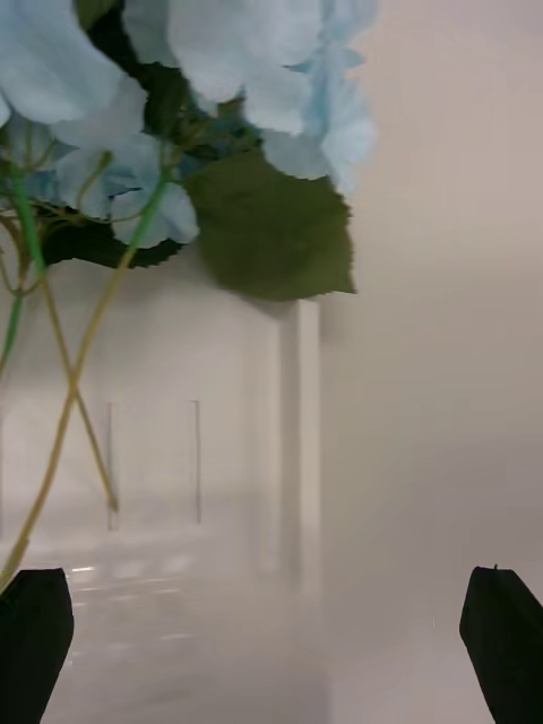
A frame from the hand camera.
Operator: Which one is closer to the lens, the point at x=154, y=148 or the point at x=289, y=636, in this image?
Robot: The point at x=154, y=148, it seems.
Operator: Which one is closer to the lens, the point at x=380, y=16 or the point at x=263, y=164, in this image?
Robot: The point at x=263, y=164, it seems.
Operator: Which one is closer to the lens, the point at x=270, y=609 or the point at x=473, y=455, in this image?
Robot: The point at x=270, y=609, it seems.
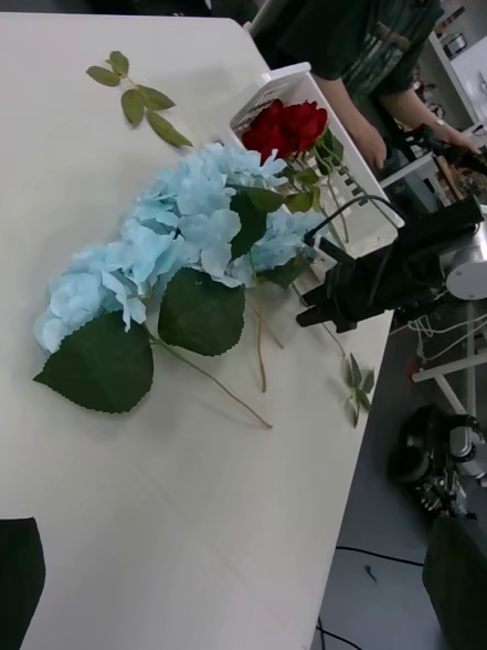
Operator: Which one is closer to the lens, the point at x=376, y=555 or the point at x=218, y=300, in this image?
Robot: The point at x=218, y=300, it seems.
Operator: Which one is closer to the lens, the point at x=477, y=187 or the point at x=350, y=342, in this image?
Robot: The point at x=350, y=342, it seems.
Operator: Which one is closer to the lens, the point at x=88, y=582 or the point at x=246, y=190, in this image?
Robot: The point at x=88, y=582, it seems.
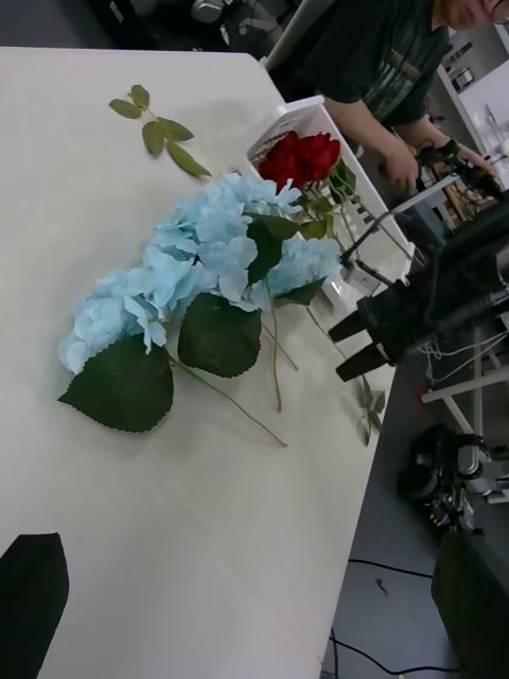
Operator: Which one is closer to the lens, the point at x=176, y=445 or the point at x=357, y=270, in this image?
Robot: The point at x=176, y=445, it seems.
Operator: Which one is closer to the lens, the point at x=295, y=594 or the point at x=493, y=435, in this image?
Robot: The point at x=295, y=594, it seems.
Operator: Which one is closer to the lens, the point at x=158, y=63 or the point at x=310, y=283, in this image?
Robot: The point at x=310, y=283, it seems.
